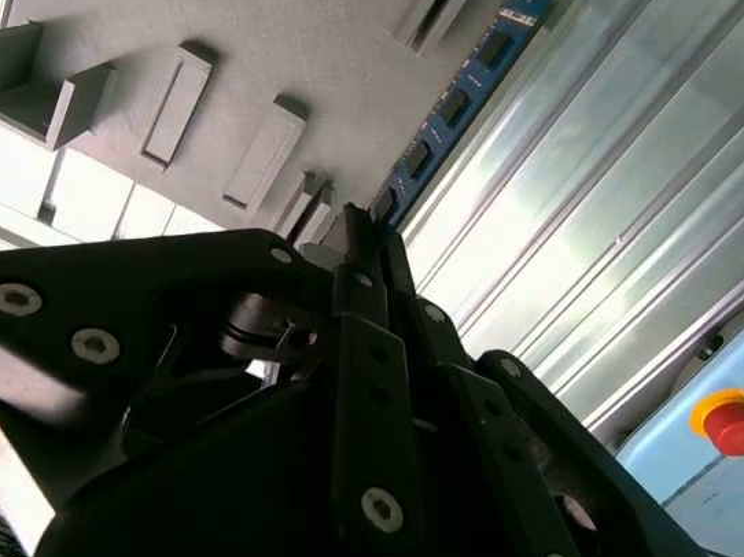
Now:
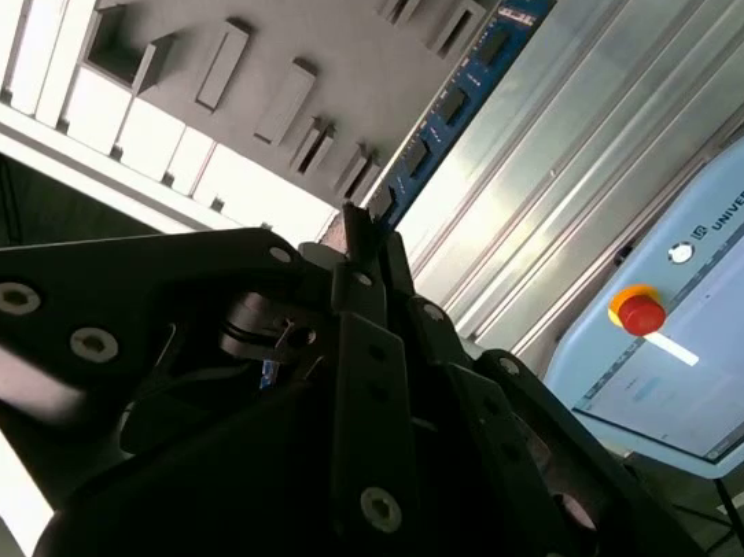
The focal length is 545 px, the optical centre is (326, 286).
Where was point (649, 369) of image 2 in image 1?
[731, 484]
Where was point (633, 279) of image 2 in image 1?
[725, 382]
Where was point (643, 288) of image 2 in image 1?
[737, 393]
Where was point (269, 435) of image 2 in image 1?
on the gripper
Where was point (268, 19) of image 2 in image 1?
[240, 43]
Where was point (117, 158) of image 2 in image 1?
[48, 221]
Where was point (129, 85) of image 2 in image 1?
[41, 136]
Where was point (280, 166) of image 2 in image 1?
hidden
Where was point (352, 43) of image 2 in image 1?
[356, 75]
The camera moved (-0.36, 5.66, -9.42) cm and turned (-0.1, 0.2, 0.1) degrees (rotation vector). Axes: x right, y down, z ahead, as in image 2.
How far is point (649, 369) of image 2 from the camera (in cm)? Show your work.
Match in image 1: (731, 484)
Lens distortion: small
With the camera's turn undone = (731, 484) rotated by (0.1, -0.2, -0.1) degrees = (728, 482)
Disparity in y = 482 - 369 = 113 px
Pixels from centre = 482 - 286 = 196 px
Depth = (focal length * move down - pixels from centre * move ahead) / disparity = (545 * 5.66 - 196 * (-9.42)) / 113 = (3084.7 - (-1846.32)) / 113 = 4931.02 / 113 = 43.6 cm
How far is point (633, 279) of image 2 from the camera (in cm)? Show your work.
Match in image 1: (725, 382)
Lens distortion: small
With the camera's turn undone = (725, 382) rotated by (0.1, -0.2, -0.1) degrees = (722, 380)
Disparity in y = 380 - 279 = 101 px
Pixels from centre = 380 - 286 = 94 px
Depth = (focal length * move down - pixels from centre * move ahead) / disparity = (545 * 5.66 - 94 * (-9.42)) / 101 = (3084.7 - (-885.48)) / 101 = 3970.18 / 101 = 39.3 cm
